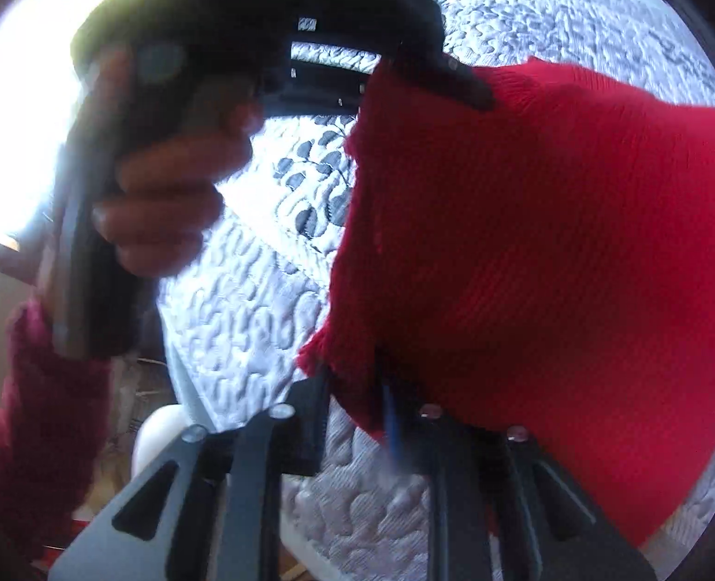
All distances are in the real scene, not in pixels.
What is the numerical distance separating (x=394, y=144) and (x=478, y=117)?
0.169 feet

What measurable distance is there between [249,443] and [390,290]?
0.085 meters

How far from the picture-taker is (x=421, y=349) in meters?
0.122

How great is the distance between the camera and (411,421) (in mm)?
77

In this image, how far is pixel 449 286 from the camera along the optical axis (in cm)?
12.1

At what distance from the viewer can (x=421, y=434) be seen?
0.236ft

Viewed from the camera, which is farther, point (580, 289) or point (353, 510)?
point (353, 510)

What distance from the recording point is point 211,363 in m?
0.213

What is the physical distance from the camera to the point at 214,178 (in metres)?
0.084

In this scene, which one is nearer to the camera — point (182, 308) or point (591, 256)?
point (591, 256)

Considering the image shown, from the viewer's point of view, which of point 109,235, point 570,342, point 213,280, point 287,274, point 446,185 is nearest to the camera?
point 109,235

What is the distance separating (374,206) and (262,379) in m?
0.134

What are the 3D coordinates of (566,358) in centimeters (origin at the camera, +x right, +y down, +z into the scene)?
(9.1, 3.0, 9.7)

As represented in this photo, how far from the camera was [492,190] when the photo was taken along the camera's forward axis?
0.119m

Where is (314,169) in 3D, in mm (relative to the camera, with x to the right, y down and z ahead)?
(-34, -95, 209)

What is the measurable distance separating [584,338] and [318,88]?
0.179 meters

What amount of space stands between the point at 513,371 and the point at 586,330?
40mm

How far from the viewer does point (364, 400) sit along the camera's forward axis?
0.115 meters

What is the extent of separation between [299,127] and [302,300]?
0.175m

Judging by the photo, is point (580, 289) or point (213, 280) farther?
point (213, 280)

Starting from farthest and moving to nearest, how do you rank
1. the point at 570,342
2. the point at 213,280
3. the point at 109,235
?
the point at 213,280, the point at 570,342, the point at 109,235

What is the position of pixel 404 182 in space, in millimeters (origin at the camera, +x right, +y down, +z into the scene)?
(22, -50, 124)

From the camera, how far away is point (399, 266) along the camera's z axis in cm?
12.5
